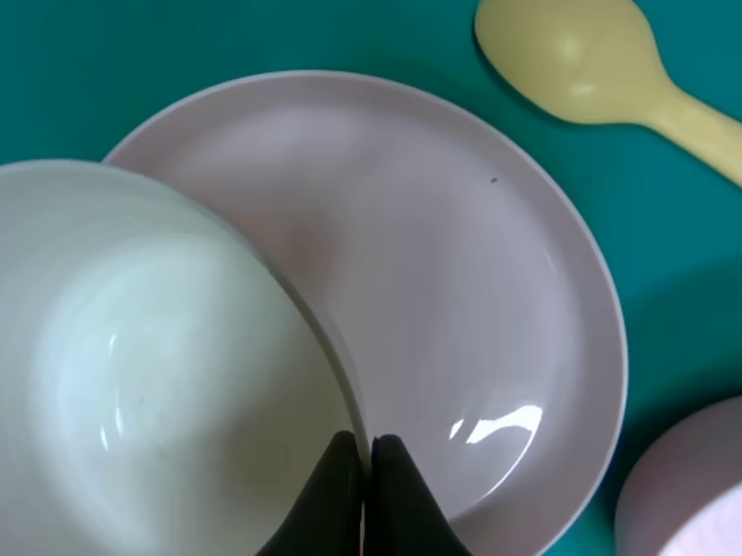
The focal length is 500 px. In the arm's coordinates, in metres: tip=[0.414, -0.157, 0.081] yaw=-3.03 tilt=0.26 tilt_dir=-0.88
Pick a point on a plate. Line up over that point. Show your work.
Plate: pixel (475, 280)
Spot straight below the gripper: (398, 323)
Gap right in the image ~ 0.024 m
Gap up in the image ~ 0.016 m
Image right, in the arm's axes = (cos(yaw), sin(yaw)) = (cos(-3.03), sin(-3.03)) = (-0.994, -0.111)
Image up, in the arm's axes = (-sin(yaw), cos(yaw)) = (0.111, -0.994)
Move = gap right * image right + gap up * image up = 0.024 * (-0.994, -0.111) + 0.016 * (0.111, -0.994) = (-0.022, -0.019) m
Goal = tip + move = (0.414, -0.157) + (-0.022, -0.019) = (0.392, -0.176) m
Length of the move = sqrt((-0.022)**2 + (-0.019)**2) = 0.029 m
Lined up before moving (within 0.02 m)? 0.029 >= 0.02, so no
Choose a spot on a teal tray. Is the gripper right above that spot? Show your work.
Teal tray: pixel (181, 61)
Spot straight below the gripper: (398, 323)
Gap right in the image ~ -0.072 m
Gap up in the image ~ 0.086 m
Image right, in the arm's axes = (cos(yaw), sin(yaw)) = (cos(-3.03), sin(-3.03)) = (-0.994, -0.111)
Image up, in the arm's axes = (-sin(yaw), cos(yaw)) = (0.111, -0.994)
Move = gap right * image right + gap up * image up = -0.072 * (-0.994, -0.111) + 0.086 * (0.111, -0.994) = (0.081, -0.077) m
Goal = tip + move = (0.414, -0.157) + (0.081, -0.077) = (0.495, -0.234) m
Length of the move = sqrt(0.081**2 + (-0.077)**2) = 0.112 m
Lined up (within 0.02 m)? 0.112 >= 0.02, so no
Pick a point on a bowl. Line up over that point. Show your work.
Bowl: pixel (88, 371)
Spot straight below the gripper: (398, 323)
Gap right in the image ~ -0.075 m
Gap up in the image ~ 0.001 m
Image right, in the arm's axes = (cos(yaw), sin(yaw)) = (cos(-3.03), sin(-3.03)) = (-0.994, -0.111)
Image up, in the arm's axes = (-sin(yaw), cos(yaw)) = (0.111, -0.994)
Move = gap right * image right + gap up * image up = -0.075 * (-0.994, -0.111) + 0.001 * (0.111, -0.994) = (0.075, 0.007) m
Goal = tip + move = (0.414, -0.157) + (0.075, 0.007) = (0.489, -0.150) m
Length of the move = sqrt(0.075**2 + 0.007**2) = 0.075 m
Lined up before moving (within 0.02 m)? 0.075 >= 0.02, so no
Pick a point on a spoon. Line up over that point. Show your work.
Spoon: pixel (646, 91)
Spot straight below the gripper: (398, 323)
Gap right in the image ~ 0.068 m
Gap up in the image ~ 0.074 m
Image right, in the arm's axes = (cos(yaw), sin(yaw)) = (cos(-3.03), sin(-3.03)) = (-0.994, -0.111)
Image up, in the arm's axes = (-sin(yaw), cos(yaw)) = (0.111, -0.994)
Move = gap right * image right + gap up * image up = 0.068 * (-0.994, -0.111) + 0.074 * (0.111, -0.994) = (-0.059, -0.081) m
Goal = tip + move = (0.414, -0.157) + (-0.059, -0.081) = (0.355, -0.238) m
Length of the move = sqrt((-0.059)**2 + (-0.081)**2) = 0.100 m
Lined up before moving (within 0.02 m)? 0.100 >= 0.02, so no
